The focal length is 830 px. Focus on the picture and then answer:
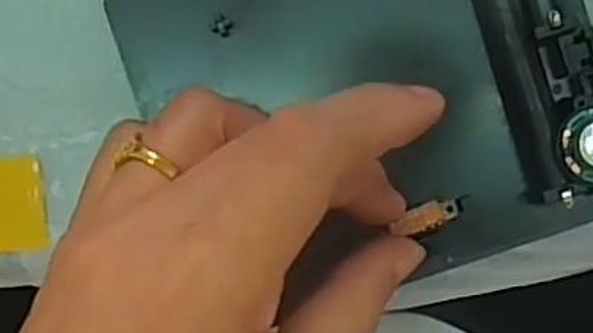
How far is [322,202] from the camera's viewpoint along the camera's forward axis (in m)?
0.178

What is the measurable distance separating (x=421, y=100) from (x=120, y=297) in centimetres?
8.2

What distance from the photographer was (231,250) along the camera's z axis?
16.7cm

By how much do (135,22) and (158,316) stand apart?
0.357 ft

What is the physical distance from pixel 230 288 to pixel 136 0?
0.370 ft

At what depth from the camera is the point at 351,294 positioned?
0.700 feet

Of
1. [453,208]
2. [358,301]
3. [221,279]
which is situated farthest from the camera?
[453,208]

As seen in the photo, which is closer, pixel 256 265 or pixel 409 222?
pixel 256 265

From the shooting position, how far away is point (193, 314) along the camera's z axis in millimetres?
167

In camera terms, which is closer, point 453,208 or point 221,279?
point 221,279

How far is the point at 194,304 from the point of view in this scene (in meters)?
0.167

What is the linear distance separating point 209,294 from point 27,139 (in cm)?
10.9

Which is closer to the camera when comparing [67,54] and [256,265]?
[256,265]

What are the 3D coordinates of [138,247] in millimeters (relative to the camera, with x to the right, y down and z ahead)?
(-32, 17, 175)

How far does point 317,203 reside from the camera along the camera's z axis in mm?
176

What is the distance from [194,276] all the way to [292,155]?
31mm

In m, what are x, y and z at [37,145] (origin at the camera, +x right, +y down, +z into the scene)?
(-0.075, -0.006, 0.250)

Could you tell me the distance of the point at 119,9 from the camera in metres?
0.248

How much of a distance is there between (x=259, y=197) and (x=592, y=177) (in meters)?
0.105

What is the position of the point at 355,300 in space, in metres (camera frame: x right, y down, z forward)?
(0.015, 0.035, 0.213)

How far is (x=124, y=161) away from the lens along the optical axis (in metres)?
0.205

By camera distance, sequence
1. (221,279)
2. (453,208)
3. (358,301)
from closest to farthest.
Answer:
(221,279) < (358,301) < (453,208)

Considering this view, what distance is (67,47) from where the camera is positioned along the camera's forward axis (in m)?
0.250
